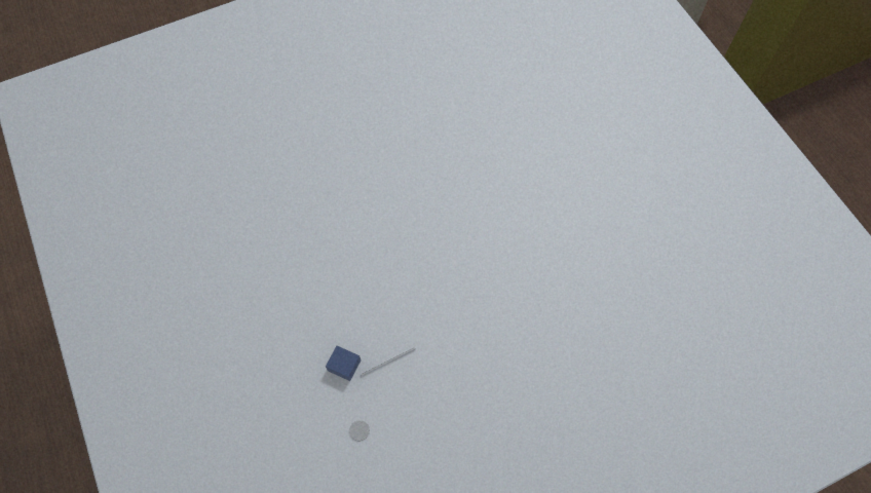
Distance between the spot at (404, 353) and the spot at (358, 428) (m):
0.110
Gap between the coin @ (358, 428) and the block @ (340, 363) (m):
0.052
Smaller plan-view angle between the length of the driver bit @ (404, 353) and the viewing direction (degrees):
63
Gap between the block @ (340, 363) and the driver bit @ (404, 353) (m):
0.008
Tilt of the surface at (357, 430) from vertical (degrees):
90
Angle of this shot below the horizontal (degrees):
64
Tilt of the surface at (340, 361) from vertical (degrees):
90
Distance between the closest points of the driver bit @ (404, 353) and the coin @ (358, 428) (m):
0.056
